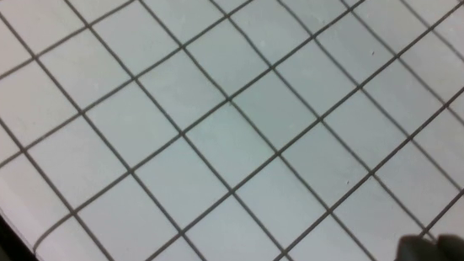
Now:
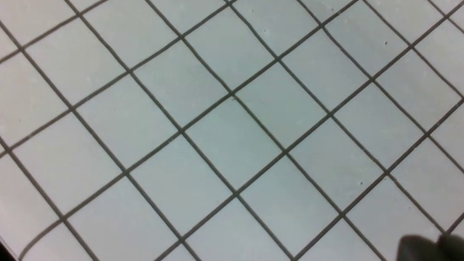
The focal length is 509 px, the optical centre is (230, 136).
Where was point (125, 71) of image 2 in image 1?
[131, 78]
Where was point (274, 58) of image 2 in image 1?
[269, 67]
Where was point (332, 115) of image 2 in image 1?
[321, 120]
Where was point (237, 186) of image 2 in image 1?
[233, 184]
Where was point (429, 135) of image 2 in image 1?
[411, 139]
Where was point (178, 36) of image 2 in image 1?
[179, 46]
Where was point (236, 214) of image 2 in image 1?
[231, 210]
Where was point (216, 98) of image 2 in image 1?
[214, 104]
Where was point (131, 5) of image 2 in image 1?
[136, 17]
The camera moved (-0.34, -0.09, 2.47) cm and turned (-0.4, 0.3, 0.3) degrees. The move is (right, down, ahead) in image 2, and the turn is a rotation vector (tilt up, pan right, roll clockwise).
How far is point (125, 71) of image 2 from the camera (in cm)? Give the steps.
Match in image 1: (131, 78)
Lens distortion: small
With the camera's turn undone = (131, 78) rotated by (0.4, -0.3, -0.3) degrees = (128, 75)
Parallax in y = 75 − 71 = 4 px, too small to triangulate
Estimated depth ≈ 29.9 cm
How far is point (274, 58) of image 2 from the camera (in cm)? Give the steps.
Match in image 1: (269, 67)
Lens distortion: small
With the camera's turn undone = (269, 67) rotated by (0.4, -0.3, -0.3) degrees = (266, 63)
Parallax in x = 266 − 274 = -8 px, too small to triangulate
Estimated depth ≈ 31.9 cm
